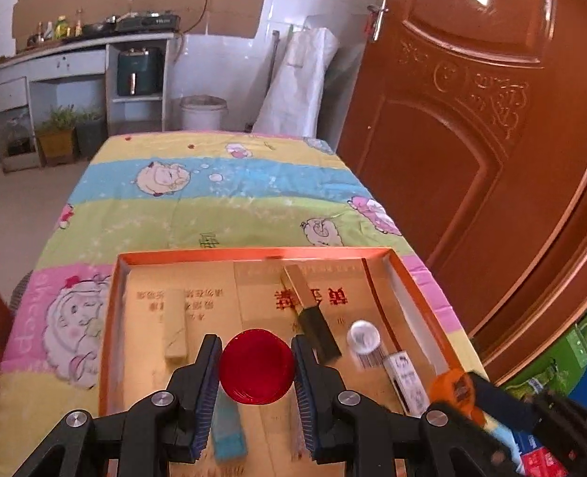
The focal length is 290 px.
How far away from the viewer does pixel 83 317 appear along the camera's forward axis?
20.1cm

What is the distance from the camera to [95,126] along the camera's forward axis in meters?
1.272

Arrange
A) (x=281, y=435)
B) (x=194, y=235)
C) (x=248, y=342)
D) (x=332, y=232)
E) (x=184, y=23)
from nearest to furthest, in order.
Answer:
(x=248, y=342)
(x=281, y=435)
(x=194, y=235)
(x=332, y=232)
(x=184, y=23)

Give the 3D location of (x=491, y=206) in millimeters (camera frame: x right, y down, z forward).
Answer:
(438, -80, 531)

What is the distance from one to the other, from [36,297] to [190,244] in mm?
181

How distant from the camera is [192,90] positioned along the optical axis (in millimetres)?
1687

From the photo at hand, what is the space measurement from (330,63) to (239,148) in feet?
3.722

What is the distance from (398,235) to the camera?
1.397 feet

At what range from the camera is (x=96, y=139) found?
1322 millimetres

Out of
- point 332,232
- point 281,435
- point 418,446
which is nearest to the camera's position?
point 418,446

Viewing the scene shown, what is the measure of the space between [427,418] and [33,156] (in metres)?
2.013

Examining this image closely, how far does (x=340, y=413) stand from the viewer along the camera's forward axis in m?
0.072

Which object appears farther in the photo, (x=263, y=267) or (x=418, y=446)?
(x=263, y=267)

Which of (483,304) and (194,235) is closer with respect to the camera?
(194,235)

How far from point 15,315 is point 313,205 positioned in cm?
40.7

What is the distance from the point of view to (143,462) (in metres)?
0.044

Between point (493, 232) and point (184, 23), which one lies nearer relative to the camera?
point (493, 232)

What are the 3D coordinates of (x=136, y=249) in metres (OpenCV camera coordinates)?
(-0.168, 0.009, 0.282)

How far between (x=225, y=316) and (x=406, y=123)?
0.770 metres

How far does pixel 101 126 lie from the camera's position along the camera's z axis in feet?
4.235

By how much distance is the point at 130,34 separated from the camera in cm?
99.4

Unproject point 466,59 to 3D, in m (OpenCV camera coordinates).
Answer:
(0.431, -0.442, 0.514)

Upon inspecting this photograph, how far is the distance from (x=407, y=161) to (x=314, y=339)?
2.300 feet
